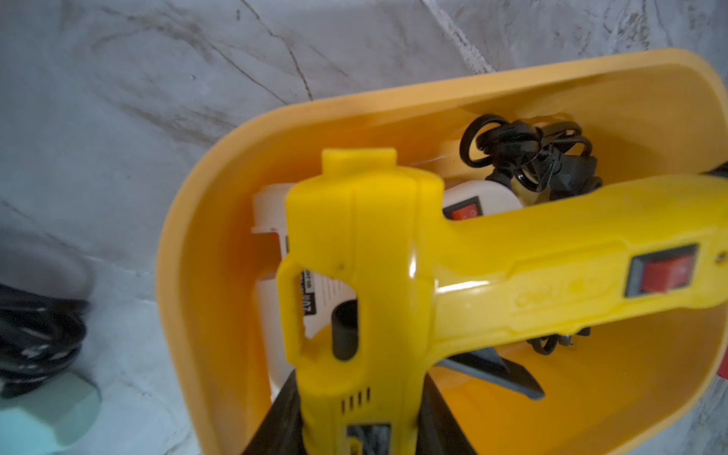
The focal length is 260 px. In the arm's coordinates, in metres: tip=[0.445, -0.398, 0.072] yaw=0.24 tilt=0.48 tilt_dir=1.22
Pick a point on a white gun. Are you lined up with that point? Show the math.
White gun: at (480, 198)
Going straight down, the gripper lands at: (359, 381)
Error right in the image ≈ 0.050 m
Error up in the image ≈ 0.064 m
Image right, in the arm's axes = (cos(yaw), sin(yaw)) = (cos(0.24), sin(0.24)) = (0.971, 0.238)
Image up, in the arm's axes = (-sin(yaw), cos(yaw)) = (-0.238, 0.971)
Move = error right × image right + error up × image up = 0.050 × (0.971, 0.238) + 0.064 × (-0.238, 0.971) = (0.033, 0.074) m
Goal = tip + move = (0.445, -0.398) + (0.033, 0.074) = (0.478, -0.324) m
Length of the move = √(0.033² + 0.074²) = 0.081 m
Lined up (within 0.02 m)? 0.081 ≥ 0.02, so no
